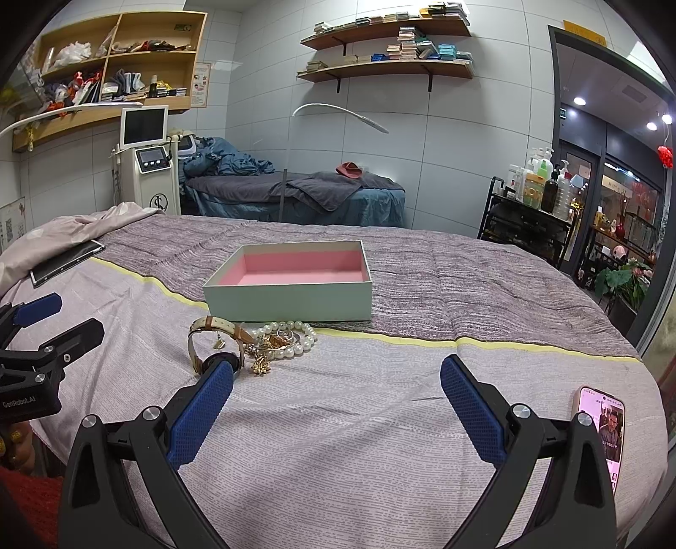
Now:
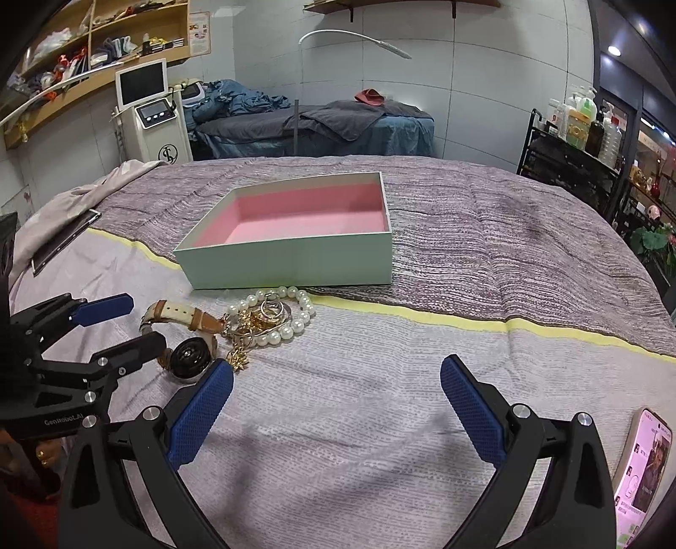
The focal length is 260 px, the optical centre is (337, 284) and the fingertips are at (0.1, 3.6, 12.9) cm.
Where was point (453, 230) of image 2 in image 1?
[416, 284]
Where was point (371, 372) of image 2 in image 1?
[361, 372]
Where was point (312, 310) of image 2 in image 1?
[315, 336]
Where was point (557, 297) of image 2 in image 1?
[498, 324]
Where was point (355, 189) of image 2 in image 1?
[339, 254]
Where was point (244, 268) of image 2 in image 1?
[261, 305]
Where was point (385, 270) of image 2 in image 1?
[366, 310]
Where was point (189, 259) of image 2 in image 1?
[214, 294]
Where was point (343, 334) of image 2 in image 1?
[339, 351]
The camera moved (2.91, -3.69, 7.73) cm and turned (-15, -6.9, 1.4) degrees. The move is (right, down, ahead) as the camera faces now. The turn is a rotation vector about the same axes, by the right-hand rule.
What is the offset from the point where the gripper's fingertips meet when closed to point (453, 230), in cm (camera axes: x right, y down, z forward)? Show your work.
Same point in image 1: (416, 284)
Lens distortion: too large to triangulate
Estimated depth ≈ 26.5 cm
Right of the camera ≈ 12.8 cm
Down from the camera ≈ -6.1 cm
From the fingertips = (right, down, depth) - fingertips = (12.8, -6.1, 26.5) - (0.1, 3.6, 12.9) = (12.7, -9.7, 13.6) cm
If I closed now, would that point be between the fingertips? no
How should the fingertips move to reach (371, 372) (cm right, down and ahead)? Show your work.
Same point in image 1: (361, 372)
Lens distortion: small
Corrected for the turn = (361, 372) rotated by (15, 6.9, -1.4) degrees = (392, 301)
Parallax in y = 301 - 372 = -71 px
Pixels from centre = 301 - 284 = 17 px
Depth = (focal length * move down - pixels from centre * move ahead) / parallax = (260 * (-3.69) - 17 * 7.73) / (-71) = (-959.4 - 131.41) / (-71) = -1090.81 / (-71) = 15.4 cm
Right of the camera ≈ 2.1 cm
Down from the camera ≈ 5.5 cm
From the fingertips = (right, down, depth) - fingertips = (2.1, 5.5, 15.4) - (0.1, 3.6, 12.9) = (2.0, 1.9, 2.5) cm
If I closed now, would that point be between the fingertips? no
